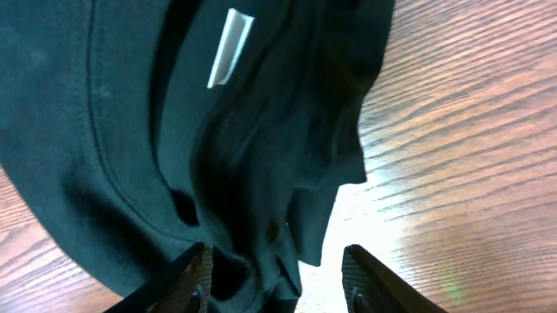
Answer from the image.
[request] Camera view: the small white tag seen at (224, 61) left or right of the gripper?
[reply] Left.
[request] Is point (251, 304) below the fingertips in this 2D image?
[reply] Yes.
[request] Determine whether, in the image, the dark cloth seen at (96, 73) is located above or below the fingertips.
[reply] Above.
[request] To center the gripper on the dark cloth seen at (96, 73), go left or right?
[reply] Left.
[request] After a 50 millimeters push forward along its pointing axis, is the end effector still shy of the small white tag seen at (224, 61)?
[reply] Yes.
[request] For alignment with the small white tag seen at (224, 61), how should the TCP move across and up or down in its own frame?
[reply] 0.026 meters left, 0.055 meters up.
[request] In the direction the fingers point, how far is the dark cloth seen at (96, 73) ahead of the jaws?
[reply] 0.092 meters.
